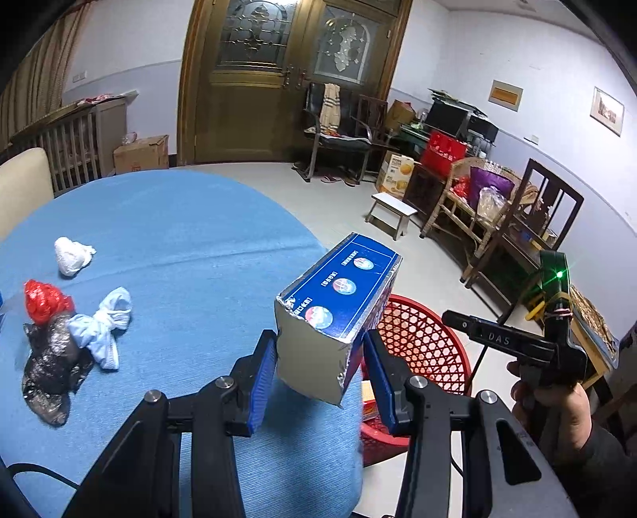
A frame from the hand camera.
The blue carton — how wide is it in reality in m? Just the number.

0.04

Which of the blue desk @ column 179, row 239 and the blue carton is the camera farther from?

blue desk

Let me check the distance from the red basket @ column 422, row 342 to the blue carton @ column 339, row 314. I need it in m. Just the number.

0.34

